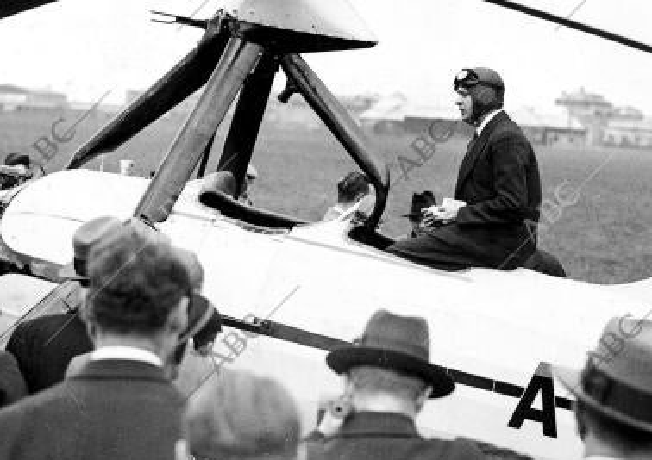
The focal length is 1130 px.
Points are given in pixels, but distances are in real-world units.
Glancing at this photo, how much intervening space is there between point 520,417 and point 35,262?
9.53 feet

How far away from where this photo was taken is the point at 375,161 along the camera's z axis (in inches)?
272

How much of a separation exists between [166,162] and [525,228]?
2067 millimetres

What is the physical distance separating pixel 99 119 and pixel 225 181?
62.0m

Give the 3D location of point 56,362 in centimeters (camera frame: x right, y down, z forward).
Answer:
(-109, 54, 456)

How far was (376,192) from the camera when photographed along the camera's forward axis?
6877 mm

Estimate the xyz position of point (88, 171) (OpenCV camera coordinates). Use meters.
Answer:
(-1.55, -0.38, 7.37)

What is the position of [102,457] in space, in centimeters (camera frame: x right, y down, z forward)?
(-57, 58, 288)

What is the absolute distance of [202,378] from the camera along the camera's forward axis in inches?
198

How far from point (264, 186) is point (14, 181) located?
2926 centimetres

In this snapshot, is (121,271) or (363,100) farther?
(363,100)

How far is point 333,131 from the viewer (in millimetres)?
7112

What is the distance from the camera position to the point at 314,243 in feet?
20.5

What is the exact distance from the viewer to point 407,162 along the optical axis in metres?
7.32

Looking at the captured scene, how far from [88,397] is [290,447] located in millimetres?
882

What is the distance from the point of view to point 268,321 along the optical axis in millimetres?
5837

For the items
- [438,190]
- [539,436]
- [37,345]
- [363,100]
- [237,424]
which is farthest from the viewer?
[363,100]

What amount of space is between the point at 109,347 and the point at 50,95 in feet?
238

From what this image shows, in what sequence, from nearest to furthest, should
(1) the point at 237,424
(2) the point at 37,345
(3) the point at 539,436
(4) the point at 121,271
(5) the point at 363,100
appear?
1. (1) the point at 237,424
2. (4) the point at 121,271
3. (2) the point at 37,345
4. (3) the point at 539,436
5. (5) the point at 363,100

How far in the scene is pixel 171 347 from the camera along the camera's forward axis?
3.17m

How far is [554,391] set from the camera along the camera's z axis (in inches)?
217

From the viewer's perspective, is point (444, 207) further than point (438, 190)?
No

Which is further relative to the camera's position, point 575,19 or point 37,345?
point 575,19
